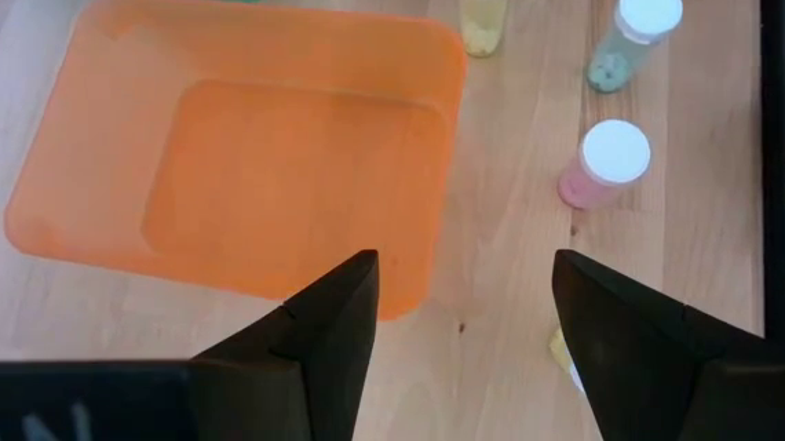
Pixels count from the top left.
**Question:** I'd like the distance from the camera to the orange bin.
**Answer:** Roughly 260 mm from the viewpoint.

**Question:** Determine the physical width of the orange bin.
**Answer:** About 195 mm, judging by the image.

